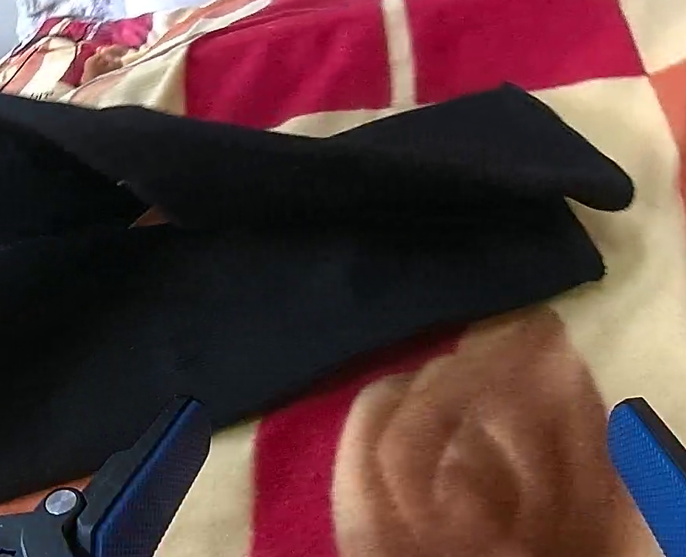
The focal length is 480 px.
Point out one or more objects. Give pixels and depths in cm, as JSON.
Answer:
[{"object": "pants", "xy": [211, 256], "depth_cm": 19.9}]

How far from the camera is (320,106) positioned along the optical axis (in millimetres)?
227

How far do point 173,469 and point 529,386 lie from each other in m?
0.108

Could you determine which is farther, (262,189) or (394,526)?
(262,189)

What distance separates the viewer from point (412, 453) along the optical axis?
13.9cm

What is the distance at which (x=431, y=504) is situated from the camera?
5.03 inches

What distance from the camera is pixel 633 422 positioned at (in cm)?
8.9

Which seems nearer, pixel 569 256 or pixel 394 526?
pixel 394 526

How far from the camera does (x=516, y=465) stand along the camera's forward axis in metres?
0.128

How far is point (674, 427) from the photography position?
0.385 ft

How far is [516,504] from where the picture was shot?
4.74 inches

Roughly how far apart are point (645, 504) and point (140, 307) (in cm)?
19.4

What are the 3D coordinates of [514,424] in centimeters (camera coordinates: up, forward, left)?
(-4.6, 13.5, -5.2)

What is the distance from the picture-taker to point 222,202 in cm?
16.6

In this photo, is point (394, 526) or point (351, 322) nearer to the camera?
point (394, 526)

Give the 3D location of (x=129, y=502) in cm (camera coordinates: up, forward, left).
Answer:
(-4.0, 7.4, 4.0)

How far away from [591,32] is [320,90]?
14.8cm

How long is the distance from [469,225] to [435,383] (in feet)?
0.190
